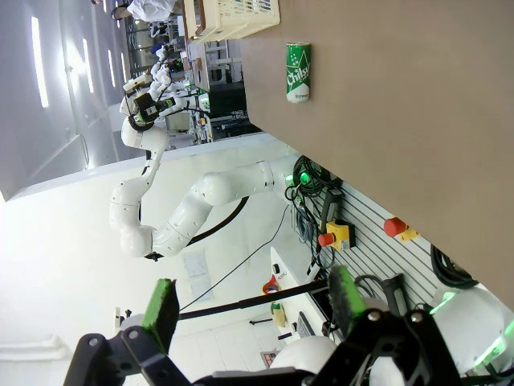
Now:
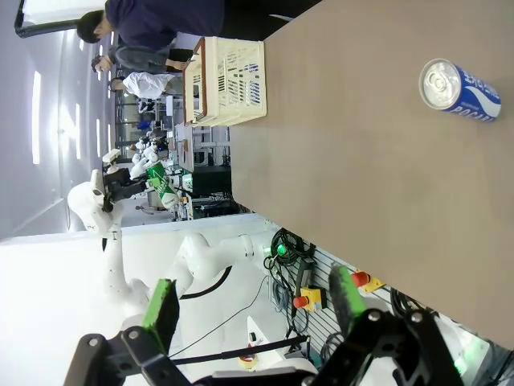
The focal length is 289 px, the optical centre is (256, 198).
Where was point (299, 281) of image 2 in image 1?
[325, 215]
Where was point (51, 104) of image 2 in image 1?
[55, 43]
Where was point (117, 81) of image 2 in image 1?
[121, 9]
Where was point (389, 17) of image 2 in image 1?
out of view
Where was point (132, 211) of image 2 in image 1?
hidden
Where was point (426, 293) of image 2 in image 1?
[481, 267]
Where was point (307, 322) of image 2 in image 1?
[333, 258]
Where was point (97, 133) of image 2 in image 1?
[110, 64]
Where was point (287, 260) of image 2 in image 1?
[311, 190]
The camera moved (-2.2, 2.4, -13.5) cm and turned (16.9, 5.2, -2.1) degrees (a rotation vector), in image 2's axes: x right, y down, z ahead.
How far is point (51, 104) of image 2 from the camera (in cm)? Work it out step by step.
In image 1: (55, 43)
Lens distortion: too large to triangulate
Depth by eye ≈ 301.4 cm
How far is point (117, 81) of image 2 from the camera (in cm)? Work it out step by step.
In image 1: (121, 9)
Lens distortion: too large to triangulate
Depth by eye ≈ 324.5 cm
